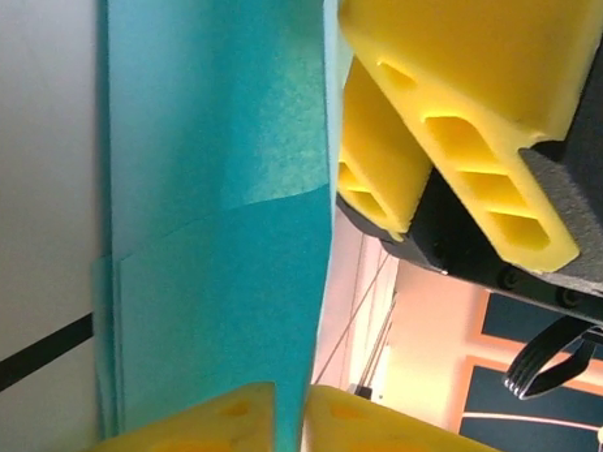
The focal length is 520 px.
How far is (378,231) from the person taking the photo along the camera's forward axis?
0.14 meters

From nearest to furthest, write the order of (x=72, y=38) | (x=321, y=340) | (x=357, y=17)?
(x=72, y=38), (x=357, y=17), (x=321, y=340)

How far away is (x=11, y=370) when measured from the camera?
0.06 m

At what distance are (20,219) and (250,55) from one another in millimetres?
43

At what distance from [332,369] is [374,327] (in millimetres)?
197

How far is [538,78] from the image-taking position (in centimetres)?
7.2

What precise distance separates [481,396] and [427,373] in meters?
0.07

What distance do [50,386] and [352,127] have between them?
0.272 ft

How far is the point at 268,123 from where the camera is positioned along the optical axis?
85 millimetres

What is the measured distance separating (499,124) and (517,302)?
2.019 ft

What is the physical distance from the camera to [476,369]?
2.184 ft

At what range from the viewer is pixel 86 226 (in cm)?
6.9

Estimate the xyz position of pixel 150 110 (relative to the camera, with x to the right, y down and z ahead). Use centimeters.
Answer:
(-2.2, -1.7, 7.2)

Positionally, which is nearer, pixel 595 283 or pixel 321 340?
pixel 595 283

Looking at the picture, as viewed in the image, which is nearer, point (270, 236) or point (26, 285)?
point (26, 285)

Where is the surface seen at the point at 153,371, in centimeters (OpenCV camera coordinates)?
(-2.5, 2.5, 8.7)

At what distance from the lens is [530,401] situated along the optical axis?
655mm

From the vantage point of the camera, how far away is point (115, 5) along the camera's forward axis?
0.209 feet

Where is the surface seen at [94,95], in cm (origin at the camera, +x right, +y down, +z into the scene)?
(-2.7, -1.7, 6.6)

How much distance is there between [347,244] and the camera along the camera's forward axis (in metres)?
0.26

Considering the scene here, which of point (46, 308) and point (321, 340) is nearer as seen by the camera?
point (46, 308)

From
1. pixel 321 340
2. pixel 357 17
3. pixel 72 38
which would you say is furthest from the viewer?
pixel 321 340

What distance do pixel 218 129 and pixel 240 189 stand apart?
0.01 meters
